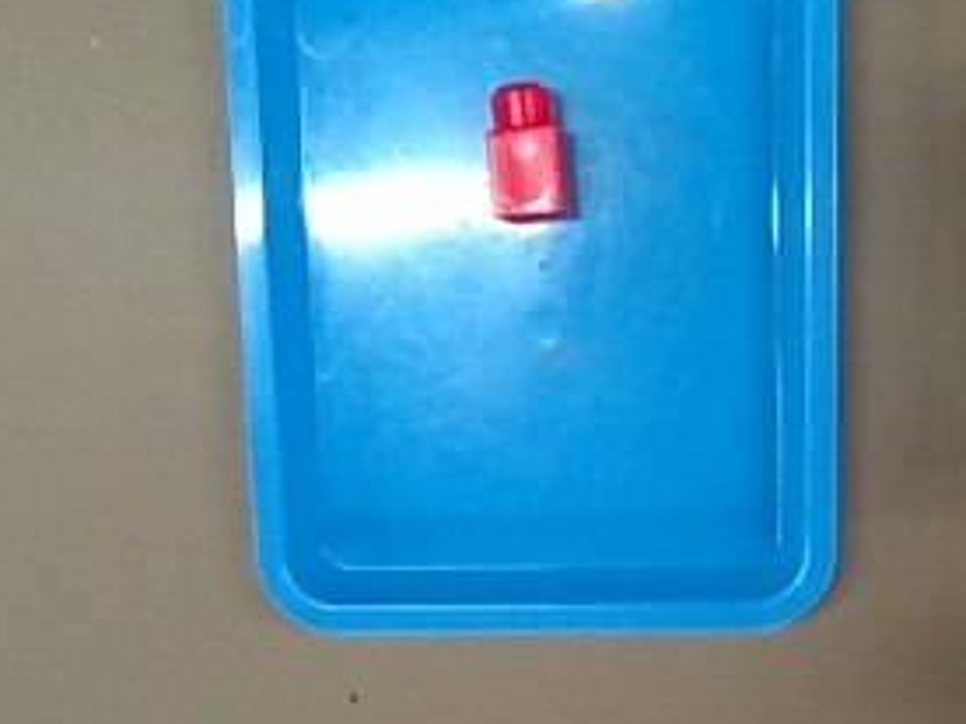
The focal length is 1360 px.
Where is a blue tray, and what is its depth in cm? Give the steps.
Pixel: (523, 421)
Endpoints: (238, 248), (833, 243)
Size in pixels = √((833 - 238)² + (248 - 243)²) = 595 px
True size ≈ 26.3 cm
Distance from the camera = focal length × true size / size in pixels = 1360 × 26.3 / 595 = 60.1 cm
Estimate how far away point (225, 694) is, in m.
0.66
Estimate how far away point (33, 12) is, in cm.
60.8
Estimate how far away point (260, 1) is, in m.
0.59
